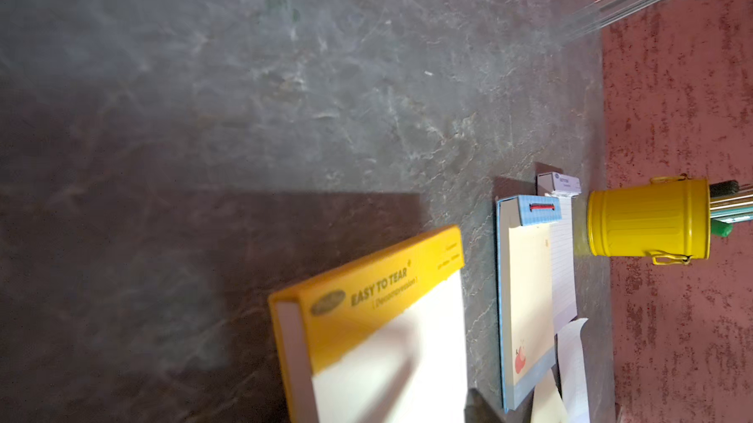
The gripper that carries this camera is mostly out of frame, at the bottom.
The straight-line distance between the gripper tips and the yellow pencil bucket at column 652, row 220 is 43 cm.
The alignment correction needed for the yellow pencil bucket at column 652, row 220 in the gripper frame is 34 cm right and 5 cm down.
